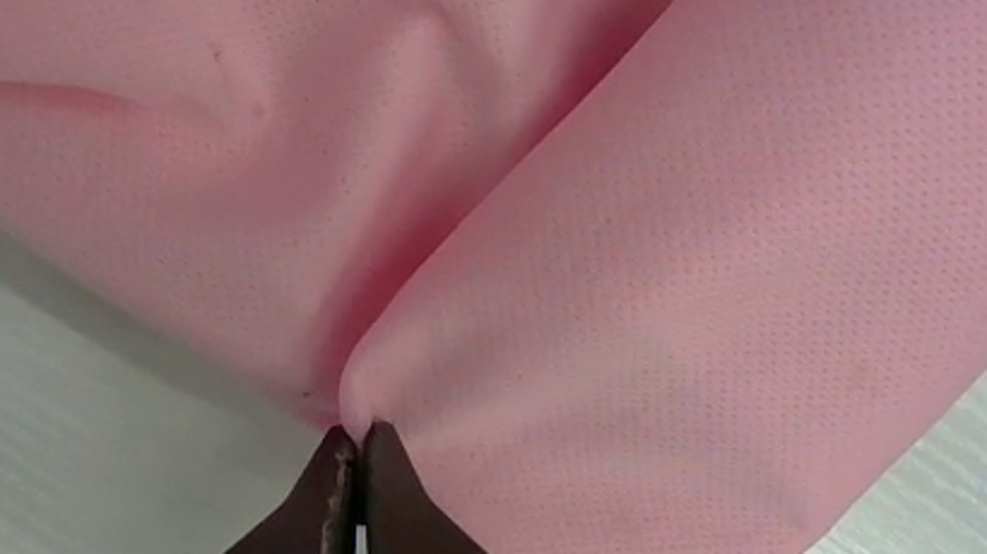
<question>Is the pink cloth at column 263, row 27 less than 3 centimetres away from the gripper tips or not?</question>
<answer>nope</answer>
